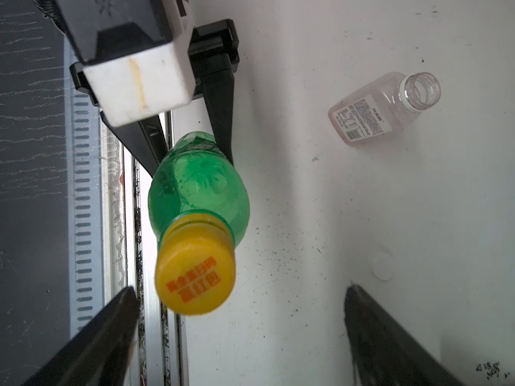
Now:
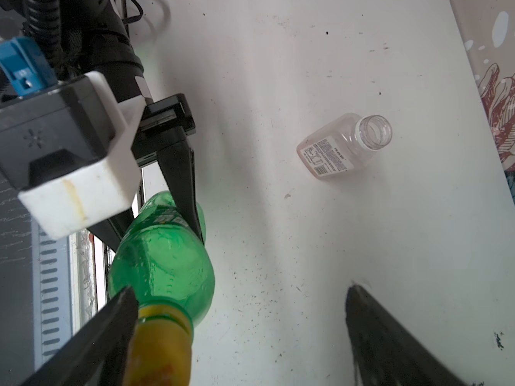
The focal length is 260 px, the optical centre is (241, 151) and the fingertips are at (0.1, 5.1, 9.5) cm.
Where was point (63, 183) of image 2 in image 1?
[128, 63]
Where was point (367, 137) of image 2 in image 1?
[412, 96]
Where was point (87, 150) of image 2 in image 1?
[155, 28]
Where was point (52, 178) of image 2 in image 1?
[118, 56]
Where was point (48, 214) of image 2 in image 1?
[111, 96]
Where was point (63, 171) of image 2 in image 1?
[129, 50]
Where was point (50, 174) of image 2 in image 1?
[116, 51]
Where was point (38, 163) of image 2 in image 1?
[106, 34]
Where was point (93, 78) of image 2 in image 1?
out of view
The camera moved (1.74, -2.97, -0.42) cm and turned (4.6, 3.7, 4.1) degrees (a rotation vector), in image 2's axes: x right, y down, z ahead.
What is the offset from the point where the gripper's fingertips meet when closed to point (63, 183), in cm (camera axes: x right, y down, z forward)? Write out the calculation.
In image 1: (128, 63)
Lens distortion: small, but non-square pixels can throw off triangulation
Depth by eye ~ 8.8 cm
Right of the camera = (x - centre x) * depth / focal length = (63 - 241) * 8.8 / 260 = -6.0 cm
Down from the camera = (y - centre y) * depth / focal length = (183 - 151) * 8.8 / 260 = 1.1 cm
Offset = (right, down, depth) - fingertips = (-6.0, 1.1, 8.8) - (0.1, 5.1, 9.5) = (-6.1, -4.0, -0.7) cm
Between the fingers? no
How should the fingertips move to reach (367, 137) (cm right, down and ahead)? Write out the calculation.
In image 1: (412, 96)
Lens distortion: small, but non-square pixels can throw off triangulation
Depth by eye ~ 29.4 cm
Right of the camera = (x - centre x) * depth / focal length = (367 - 241) * 29.4 / 260 = 14.2 cm
Down from the camera = (y - centre y) * depth / focal length = (137 - 151) * 29.4 / 260 = -1.6 cm
Offset = (right, down, depth) - fingertips = (14.2, -1.6, 29.4) - (0.1, 5.1, 9.5) = (14.1, -6.7, 19.9) cm
Between the fingers? no
